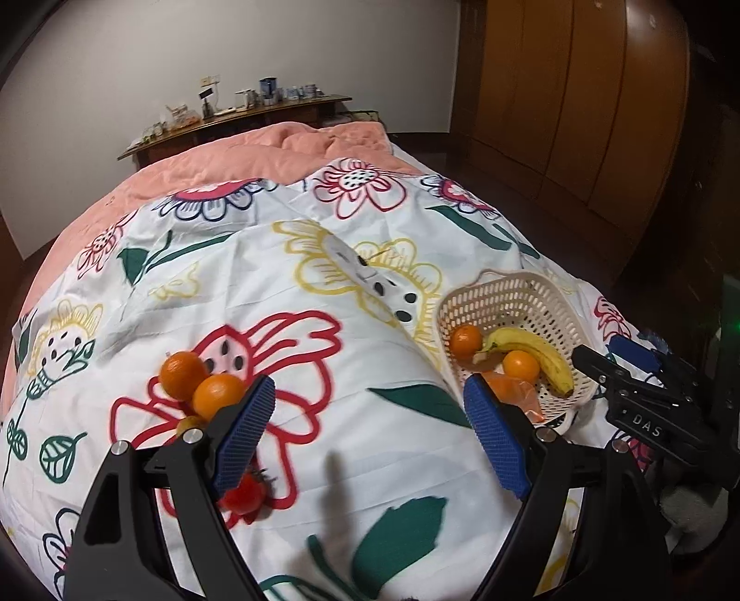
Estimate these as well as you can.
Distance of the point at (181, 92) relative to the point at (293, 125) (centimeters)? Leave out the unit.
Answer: 182.4
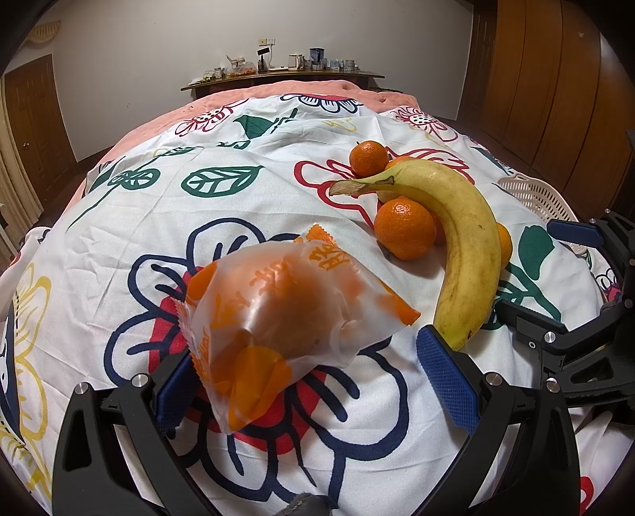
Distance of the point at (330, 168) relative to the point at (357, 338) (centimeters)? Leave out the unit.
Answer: 18.5
